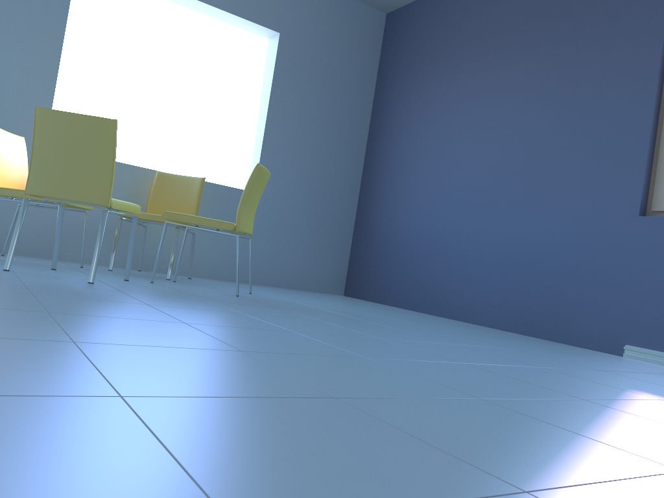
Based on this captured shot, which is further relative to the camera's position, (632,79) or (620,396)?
(632,79)

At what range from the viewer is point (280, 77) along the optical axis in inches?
178

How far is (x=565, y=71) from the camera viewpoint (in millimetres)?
3401

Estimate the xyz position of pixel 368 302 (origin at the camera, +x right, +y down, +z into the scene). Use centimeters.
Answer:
(29, 42, 448)

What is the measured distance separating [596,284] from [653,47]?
1.26m

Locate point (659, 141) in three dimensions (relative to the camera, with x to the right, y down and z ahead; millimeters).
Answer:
(1674, -552, 2942)

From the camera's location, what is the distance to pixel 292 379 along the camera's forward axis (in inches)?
42.1

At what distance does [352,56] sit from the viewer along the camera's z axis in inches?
192

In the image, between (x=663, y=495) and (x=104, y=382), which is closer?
(x=663, y=495)

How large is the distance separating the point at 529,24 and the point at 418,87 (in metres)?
1.04

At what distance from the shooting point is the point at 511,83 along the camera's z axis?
3.74 meters

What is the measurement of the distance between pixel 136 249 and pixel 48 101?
1093 mm

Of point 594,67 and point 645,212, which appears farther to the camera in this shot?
point 594,67

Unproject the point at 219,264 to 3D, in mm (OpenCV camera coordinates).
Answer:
(-848, 115, 4334)

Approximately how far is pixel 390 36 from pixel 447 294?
239 centimetres

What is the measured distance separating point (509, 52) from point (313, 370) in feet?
10.7

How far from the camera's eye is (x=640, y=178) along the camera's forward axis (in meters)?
2.93

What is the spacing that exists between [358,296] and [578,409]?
11.8 feet

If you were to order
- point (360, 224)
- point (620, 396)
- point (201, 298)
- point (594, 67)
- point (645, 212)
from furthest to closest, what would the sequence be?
point (360, 224) > point (594, 67) > point (645, 212) > point (201, 298) > point (620, 396)

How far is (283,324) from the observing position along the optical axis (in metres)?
1.98

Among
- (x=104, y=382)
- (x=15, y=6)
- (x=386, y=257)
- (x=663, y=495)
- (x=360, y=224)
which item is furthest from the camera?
(x=360, y=224)

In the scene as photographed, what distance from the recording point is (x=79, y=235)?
379cm

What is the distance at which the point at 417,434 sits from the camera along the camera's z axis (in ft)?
2.68
